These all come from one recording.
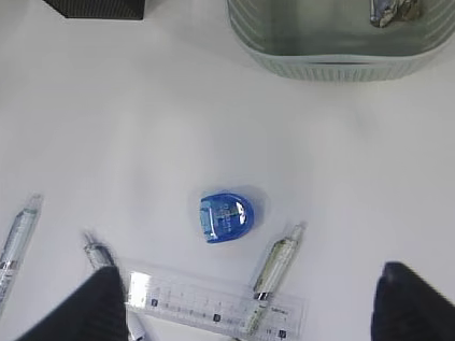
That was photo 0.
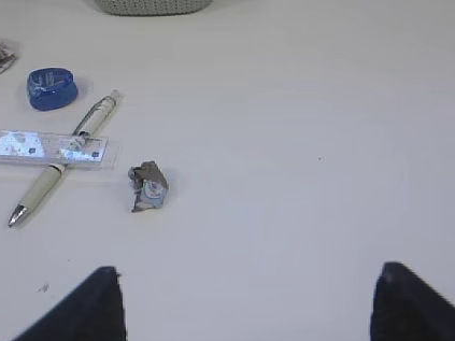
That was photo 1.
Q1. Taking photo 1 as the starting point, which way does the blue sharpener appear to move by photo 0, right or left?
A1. right

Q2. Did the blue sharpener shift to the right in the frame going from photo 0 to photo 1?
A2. no

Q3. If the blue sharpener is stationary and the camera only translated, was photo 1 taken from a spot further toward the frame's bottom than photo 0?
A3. yes

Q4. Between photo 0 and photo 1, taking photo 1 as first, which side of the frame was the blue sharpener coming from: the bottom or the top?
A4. the top

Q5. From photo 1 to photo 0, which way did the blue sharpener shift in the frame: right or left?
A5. right

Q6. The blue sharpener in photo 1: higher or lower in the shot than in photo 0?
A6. higher

